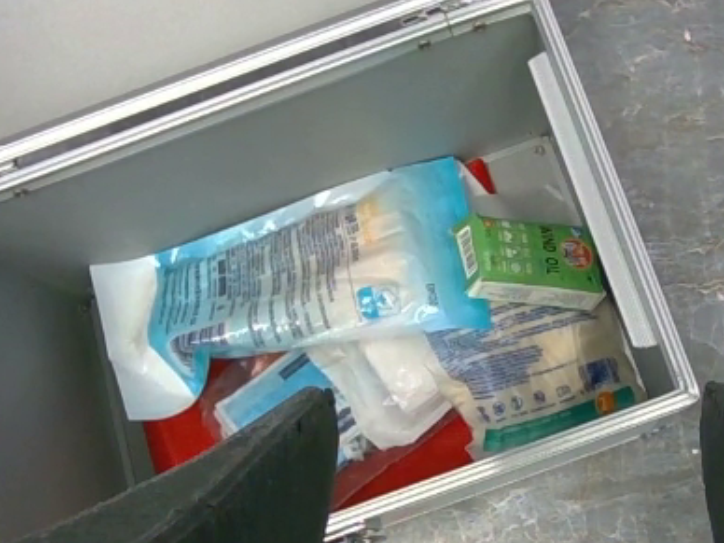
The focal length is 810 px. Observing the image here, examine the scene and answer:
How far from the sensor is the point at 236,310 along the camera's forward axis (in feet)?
1.16

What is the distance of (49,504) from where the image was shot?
13.16 inches

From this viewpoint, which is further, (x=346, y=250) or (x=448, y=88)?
(x=346, y=250)

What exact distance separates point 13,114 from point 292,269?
0.12 meters

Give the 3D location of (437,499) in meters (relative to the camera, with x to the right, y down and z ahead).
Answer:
(0.025, 0.076, 0.266)

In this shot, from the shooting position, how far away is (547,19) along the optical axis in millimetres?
279

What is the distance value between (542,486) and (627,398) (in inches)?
2.25

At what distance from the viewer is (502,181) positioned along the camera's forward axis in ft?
1.27

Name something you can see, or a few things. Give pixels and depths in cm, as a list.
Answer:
- small green box [530,260]: 32.9 cm

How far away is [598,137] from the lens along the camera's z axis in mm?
266

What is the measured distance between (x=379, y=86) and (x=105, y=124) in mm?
99

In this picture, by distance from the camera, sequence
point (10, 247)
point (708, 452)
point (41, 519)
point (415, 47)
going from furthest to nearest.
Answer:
point (10, 247) > point (41, 519) > point (415, 47) > point (708, 452)

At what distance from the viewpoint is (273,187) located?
0.37 m

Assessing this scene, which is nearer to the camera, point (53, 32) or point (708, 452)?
point (708, 452)

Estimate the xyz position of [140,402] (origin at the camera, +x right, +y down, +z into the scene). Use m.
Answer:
(-0.088, 0.054, 0.354)

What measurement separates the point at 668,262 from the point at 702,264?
0.02 meters

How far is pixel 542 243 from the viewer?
33.5cm

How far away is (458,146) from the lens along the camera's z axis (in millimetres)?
377
